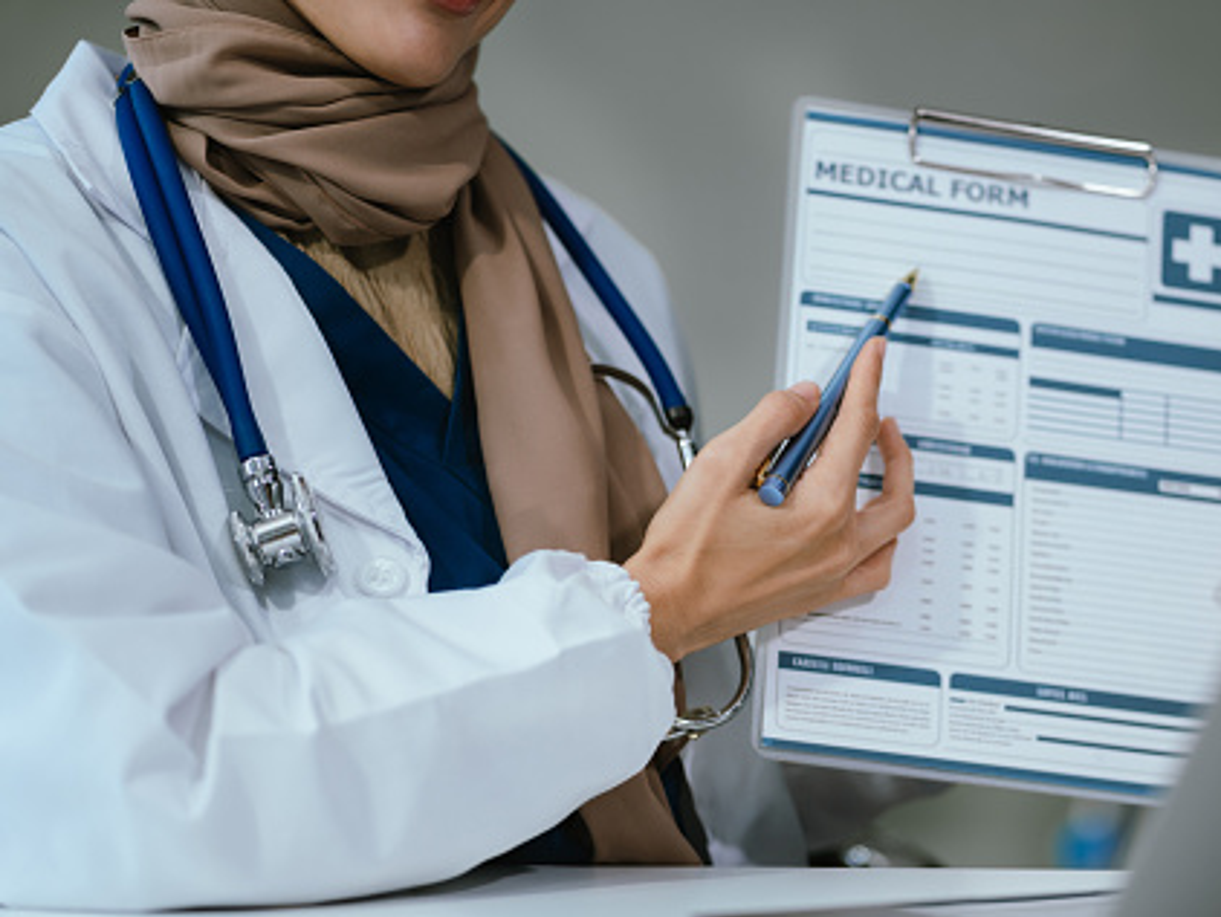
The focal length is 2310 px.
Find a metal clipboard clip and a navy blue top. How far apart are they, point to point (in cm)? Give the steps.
Metal clipboard clip: at (1045, 140), depth ≈ 115.8 cm
Navy blue top: at (432, 478), depth ≈ 109.0 cm
Gap across the image ≈ 34.4 cm
Depth gap = 115.8 - 109.0 = 6.8 cm
Distance = √(gap across the image² + depth gap²) = √(34.4² + 6.8²) = 35.1 cm
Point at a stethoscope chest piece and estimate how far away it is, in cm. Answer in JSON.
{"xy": [279, 522], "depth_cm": 95.9}
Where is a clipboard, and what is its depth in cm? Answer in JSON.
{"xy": [1025, 446], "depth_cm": 111.2}
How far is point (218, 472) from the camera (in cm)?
100.3
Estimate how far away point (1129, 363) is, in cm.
113.6
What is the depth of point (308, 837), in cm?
84.9
